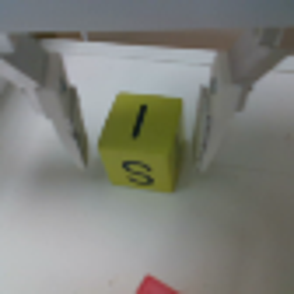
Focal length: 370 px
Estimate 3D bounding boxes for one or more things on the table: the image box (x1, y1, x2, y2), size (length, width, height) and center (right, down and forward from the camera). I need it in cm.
- yellow letter cube: [98, 94, 182, 192]; [3.5, 3.4, 3.6]; [0.0, -0.1, 18.6] cm

